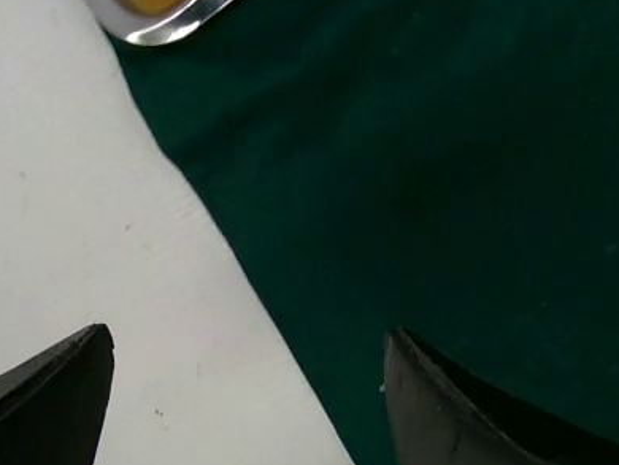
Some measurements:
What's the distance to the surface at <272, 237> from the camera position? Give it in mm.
Around 333 millimetres.
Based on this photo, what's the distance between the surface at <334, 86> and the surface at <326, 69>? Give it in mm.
Around 9 millimetres.
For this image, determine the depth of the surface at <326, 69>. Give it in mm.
Around 301 millimetres.
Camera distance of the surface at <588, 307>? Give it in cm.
Around 31.7 centimetres.
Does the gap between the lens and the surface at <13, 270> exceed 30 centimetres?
Yes.
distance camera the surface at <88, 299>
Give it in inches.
Around 14.2 inches.
